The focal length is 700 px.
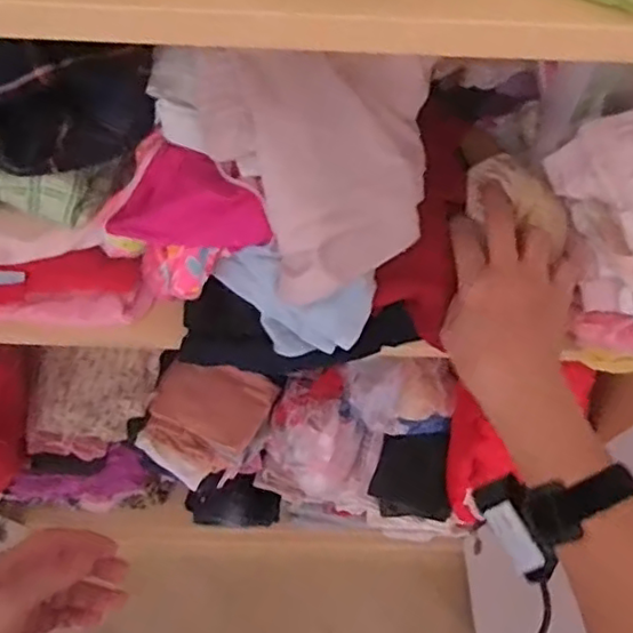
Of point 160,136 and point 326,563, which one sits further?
point 326,563

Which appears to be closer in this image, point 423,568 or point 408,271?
point 408,271

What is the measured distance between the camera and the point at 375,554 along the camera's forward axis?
1405mm

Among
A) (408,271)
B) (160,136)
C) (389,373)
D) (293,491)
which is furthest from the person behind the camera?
(293,491)

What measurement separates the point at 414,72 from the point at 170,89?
167mm

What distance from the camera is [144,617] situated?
56.00 inches

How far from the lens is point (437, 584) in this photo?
139.1 cm

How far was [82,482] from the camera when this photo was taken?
4.202ft

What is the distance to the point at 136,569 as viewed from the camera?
4.657 feet

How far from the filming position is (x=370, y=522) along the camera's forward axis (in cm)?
135.3

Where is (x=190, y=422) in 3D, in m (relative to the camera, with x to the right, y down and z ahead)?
(-0.228, 0.191, 1.267)

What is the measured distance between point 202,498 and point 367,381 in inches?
16.64

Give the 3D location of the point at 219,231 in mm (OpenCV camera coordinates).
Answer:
(-67, -59, 482)

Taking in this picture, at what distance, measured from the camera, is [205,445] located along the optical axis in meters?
1.260

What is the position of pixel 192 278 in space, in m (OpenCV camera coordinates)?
(-0.086, -0.027, 0.486)

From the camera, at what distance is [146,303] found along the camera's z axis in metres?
0.553

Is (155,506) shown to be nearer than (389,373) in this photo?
No

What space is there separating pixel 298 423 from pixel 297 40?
3.265 ft

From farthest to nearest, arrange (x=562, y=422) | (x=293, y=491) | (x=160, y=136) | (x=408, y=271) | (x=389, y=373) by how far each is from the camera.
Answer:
(x=293, y=491), (x=389, y=373), (x=408, y=271), (x=160, y=136), (x=562, y=422)

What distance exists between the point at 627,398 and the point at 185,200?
568 mm

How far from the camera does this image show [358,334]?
51.3 cm

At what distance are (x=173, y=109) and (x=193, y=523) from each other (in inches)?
43.39

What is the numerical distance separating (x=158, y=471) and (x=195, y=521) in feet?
0.429
